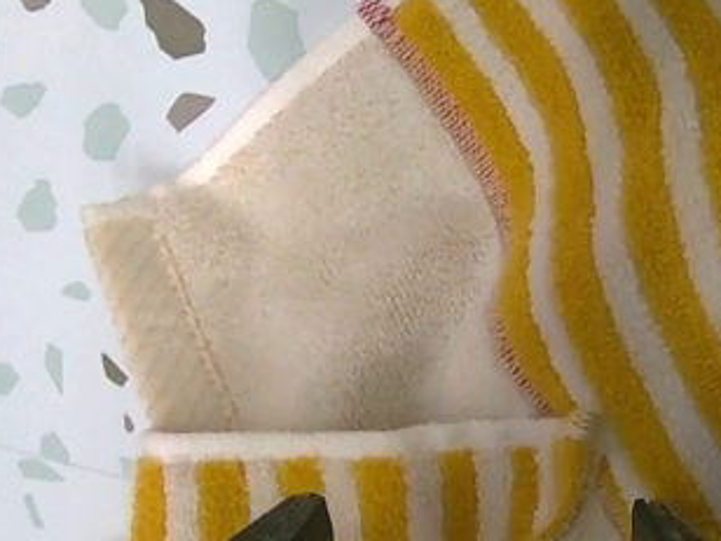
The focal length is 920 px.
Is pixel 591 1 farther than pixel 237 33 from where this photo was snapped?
No

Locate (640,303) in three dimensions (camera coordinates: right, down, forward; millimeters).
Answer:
(47, 5, 148)

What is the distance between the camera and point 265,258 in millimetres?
224

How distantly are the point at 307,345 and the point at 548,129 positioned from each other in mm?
70

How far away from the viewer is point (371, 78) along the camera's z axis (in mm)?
213

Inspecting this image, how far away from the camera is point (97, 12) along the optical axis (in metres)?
0.241

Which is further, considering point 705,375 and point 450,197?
point 450,197

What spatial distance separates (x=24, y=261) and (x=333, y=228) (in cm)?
9.6

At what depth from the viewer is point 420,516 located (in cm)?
17.8

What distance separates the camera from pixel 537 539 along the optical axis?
0.161 metres

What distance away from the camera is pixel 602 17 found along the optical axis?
0.568 ft

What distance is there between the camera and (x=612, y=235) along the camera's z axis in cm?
15.6

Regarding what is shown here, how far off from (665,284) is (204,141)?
13.0cm

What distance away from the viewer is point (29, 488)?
11.09 inches

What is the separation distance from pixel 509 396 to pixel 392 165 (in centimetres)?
6.6

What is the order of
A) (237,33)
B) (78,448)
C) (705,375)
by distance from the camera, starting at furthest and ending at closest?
(78,448) > (237,33) > (705,375)

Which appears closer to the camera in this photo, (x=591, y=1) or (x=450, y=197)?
(x=591, y=1)

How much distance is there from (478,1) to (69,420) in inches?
6.42

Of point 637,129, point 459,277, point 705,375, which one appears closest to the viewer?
point 705,375

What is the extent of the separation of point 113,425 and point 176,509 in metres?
0.084

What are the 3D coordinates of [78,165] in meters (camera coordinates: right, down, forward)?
(-0.070, -0.026, 0.252)

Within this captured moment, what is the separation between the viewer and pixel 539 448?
0.545ft

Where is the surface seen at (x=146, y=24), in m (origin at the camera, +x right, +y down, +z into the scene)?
(-0.050, -0.058, 0.236)
